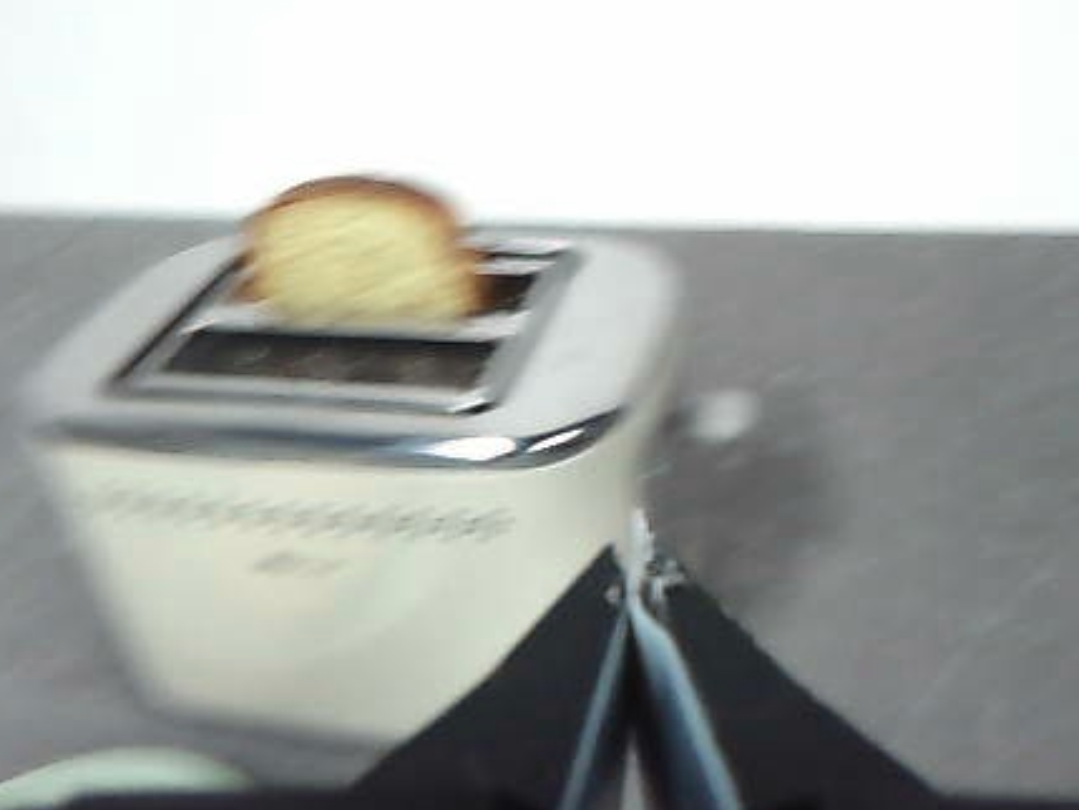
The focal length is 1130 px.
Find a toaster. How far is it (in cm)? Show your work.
Position in the image: (323, 521)
Opposite edges: (52, 490), (640, 484)
Apparent span = √((640 − 52)² + (490 − 484)²) = 588 px
Real span ≈ 22.6 cm
Depth = focal length × real span / apparent span = 1130 × 22.6 / 588 = 43.4 cm
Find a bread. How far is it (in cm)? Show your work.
Position in the image: (345, 250)
Opposite edges: (247, 250), (469, 250)
Apparent span = 469 − 247 = 222 px
Real span ≈ 9.2 cm
Depth = focal length × real span / apparent span = 1130 × 9.2 / 222 = 46.8 cm
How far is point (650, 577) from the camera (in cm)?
12.0
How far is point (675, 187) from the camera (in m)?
0.855
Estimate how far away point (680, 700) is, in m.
0.095
